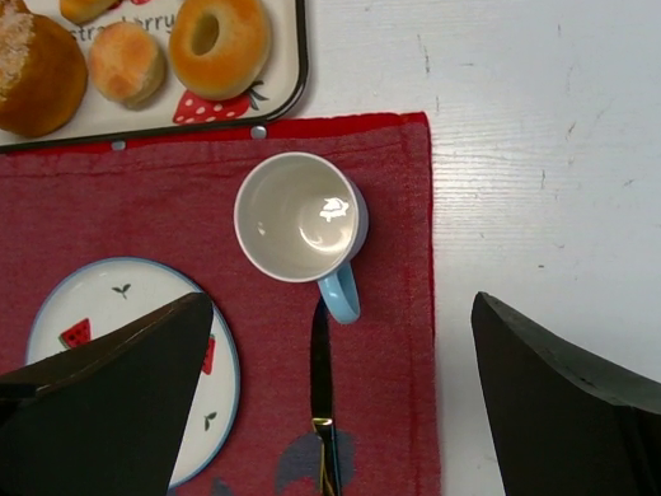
Does the camera see the spot at pixel (x=84, y=12) at a greater distance than the spot at pixel (x=580, y=333)? Format: JSON
=> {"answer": true}
Let me check the distance from the spot at pixel (x=179, y=248) to the spot at pixel (x=214, y=197). Measure in meters. Format: JSON
=> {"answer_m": 0.055}
Please compute the straight-line distance between the spot at pixel (x=580, y=333) and the spot at pixel (x=84, y=12). Measure in meters. Format: JSON
=> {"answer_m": 0.511}
In three-dimensional space, how far apart are the spot at pixel (x=320, y=96) and the spot at pixel (x=289, y=215) (meters)? Format: JSON
=> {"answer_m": 0.112}
